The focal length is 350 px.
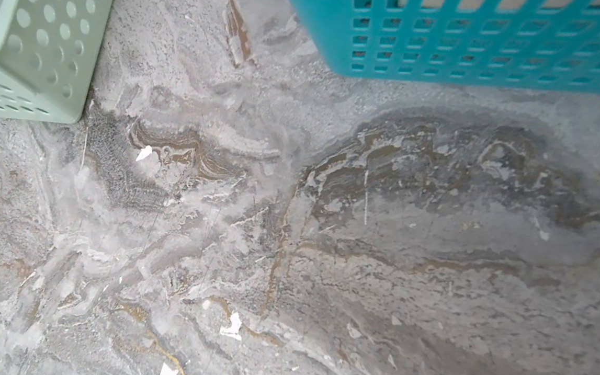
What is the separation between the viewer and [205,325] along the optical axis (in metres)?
0.183

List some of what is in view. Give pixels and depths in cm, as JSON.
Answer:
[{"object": "marble table", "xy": [206, 246], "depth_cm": 19.5}]

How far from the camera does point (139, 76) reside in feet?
0.762

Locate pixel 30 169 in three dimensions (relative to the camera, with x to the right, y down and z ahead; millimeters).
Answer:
(-198, -15, 221)

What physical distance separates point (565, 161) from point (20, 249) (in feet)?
1.016

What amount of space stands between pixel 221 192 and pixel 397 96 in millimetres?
104

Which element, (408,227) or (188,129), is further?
(188,129)

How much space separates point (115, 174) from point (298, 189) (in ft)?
0.393

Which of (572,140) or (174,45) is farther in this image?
(174,45)

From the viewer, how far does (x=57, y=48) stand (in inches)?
7.69

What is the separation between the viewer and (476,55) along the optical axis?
0.563ft

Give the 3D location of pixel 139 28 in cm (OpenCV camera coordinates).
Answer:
(-11.5, -10.8, 24.3)

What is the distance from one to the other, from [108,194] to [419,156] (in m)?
0.182

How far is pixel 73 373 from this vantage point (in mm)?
178

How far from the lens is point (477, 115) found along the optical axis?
205 millimetres

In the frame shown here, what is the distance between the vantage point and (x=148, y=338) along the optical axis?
0.597 ft

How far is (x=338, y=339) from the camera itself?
17.8 cm
